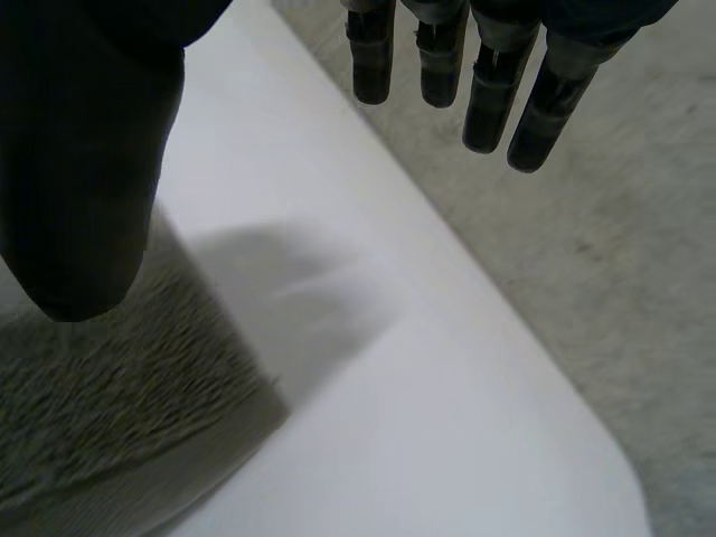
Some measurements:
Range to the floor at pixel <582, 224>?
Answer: 48.9 centimeters.
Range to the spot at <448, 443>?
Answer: 30.8 centimeters.
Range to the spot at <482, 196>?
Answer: 53.1 centimeters.
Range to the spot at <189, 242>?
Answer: 25.2 centimeters.
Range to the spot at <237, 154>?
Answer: 31.9 centimeters.
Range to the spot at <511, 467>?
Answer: 33.8 centimeters.
